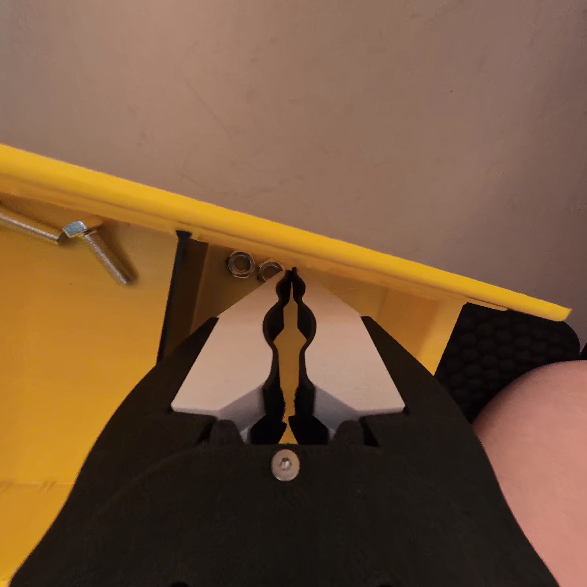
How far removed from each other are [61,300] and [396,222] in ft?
0.71

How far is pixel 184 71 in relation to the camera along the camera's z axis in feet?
0.42

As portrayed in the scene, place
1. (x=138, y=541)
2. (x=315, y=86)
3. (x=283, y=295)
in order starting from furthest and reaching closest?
(x=315, y=86)
(x=283, y=295)
(x=138, y=541)

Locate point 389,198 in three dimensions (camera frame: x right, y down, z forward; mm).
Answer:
(66, -66, 170)

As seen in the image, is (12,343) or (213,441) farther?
(12,343)

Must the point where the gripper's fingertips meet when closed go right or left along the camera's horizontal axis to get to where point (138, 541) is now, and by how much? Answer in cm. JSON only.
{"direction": "left", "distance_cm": 2.5}

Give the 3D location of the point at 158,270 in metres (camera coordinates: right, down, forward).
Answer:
(-0.081, -0.014, 0.147)

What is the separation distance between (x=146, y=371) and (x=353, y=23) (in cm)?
24.2

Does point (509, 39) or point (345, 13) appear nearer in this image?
point (345, 13)

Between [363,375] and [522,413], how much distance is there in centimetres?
21.4

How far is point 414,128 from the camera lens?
162 mm

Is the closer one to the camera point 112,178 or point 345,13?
point 112,178

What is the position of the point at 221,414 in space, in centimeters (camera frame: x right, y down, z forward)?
(-1.9, 3.1, 6.4)

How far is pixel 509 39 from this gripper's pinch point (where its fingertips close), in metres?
0.21

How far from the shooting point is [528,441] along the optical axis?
183 millimetres

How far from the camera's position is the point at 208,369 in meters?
0.07

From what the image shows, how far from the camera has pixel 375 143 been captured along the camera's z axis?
0.521 ft

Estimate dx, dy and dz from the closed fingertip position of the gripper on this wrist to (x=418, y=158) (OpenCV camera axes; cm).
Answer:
(8.5, -7.7, 1.4)

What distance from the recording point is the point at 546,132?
0.596 ft

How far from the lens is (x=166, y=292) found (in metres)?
0.15

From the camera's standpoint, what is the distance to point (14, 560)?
0.13 m

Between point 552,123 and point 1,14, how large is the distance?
32.9 centimetres

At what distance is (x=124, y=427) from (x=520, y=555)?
3.28 inches

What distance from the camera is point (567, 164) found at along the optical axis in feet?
0.63

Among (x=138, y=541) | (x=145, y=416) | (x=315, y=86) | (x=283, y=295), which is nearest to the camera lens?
(x=138, y=541)

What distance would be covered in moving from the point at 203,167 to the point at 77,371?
14.5 centimetres

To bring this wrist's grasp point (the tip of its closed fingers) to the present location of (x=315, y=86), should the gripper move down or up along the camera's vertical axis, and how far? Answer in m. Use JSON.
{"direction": "up", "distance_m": 0.106}
